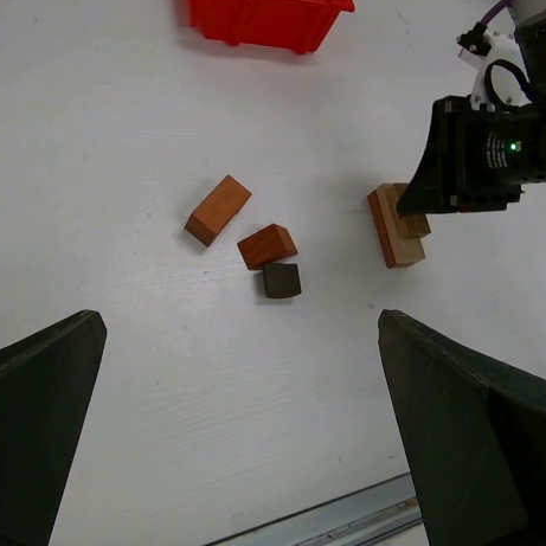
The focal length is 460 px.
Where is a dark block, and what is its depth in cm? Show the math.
Position in the image: (281, 280)
Edges: (263, 282), (299, 277)
Span in pixels = √((299 − 263)² + (282 − 277)²) = 36 px
Real span ≈ 3.5 cm
Distance from the camera = focal length × real span / span in pixels = 460 × 3.5 / 36 = 44.7 cm
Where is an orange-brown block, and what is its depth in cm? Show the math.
Position in the image: (217, 209)
Edges: (194, 236), (239, 184)
Span in pixels = √((239 − 194)² + (236 − 184)²) = 69 px
Real span ≈ 6.4 cm
Distance from the camera = focal length × real span / span in pixels = 460 × 6.4 / 69 = 42.7 cm
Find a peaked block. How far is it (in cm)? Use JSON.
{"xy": [265, 244], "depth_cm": 43.6}
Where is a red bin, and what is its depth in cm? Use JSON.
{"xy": [265, 7], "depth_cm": 49.1}
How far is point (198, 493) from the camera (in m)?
0.358
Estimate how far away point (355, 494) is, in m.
0.403
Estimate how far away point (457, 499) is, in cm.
9.3
